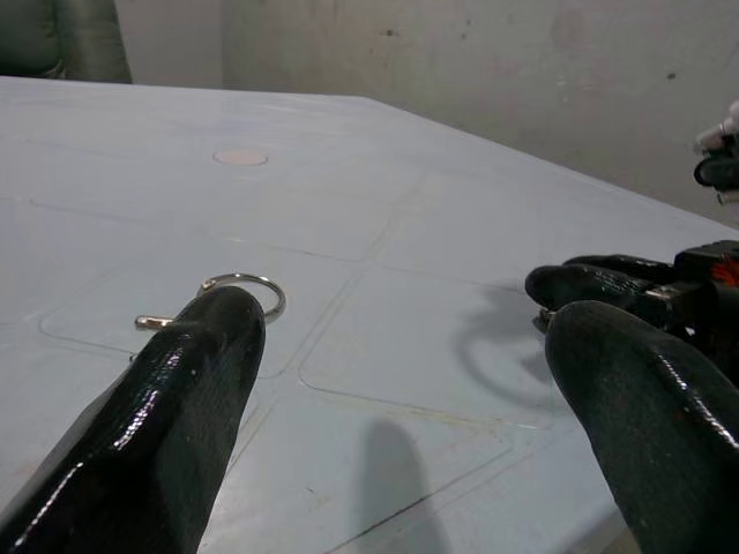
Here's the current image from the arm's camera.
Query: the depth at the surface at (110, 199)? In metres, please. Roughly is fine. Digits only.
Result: 0.33
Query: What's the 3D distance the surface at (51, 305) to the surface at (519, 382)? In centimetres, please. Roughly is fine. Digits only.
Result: 22
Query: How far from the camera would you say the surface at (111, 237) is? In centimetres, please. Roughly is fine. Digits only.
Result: 28
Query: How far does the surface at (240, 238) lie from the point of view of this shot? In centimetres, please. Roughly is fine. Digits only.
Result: 30
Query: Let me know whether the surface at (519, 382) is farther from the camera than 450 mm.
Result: No
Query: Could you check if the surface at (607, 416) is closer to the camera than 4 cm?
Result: No
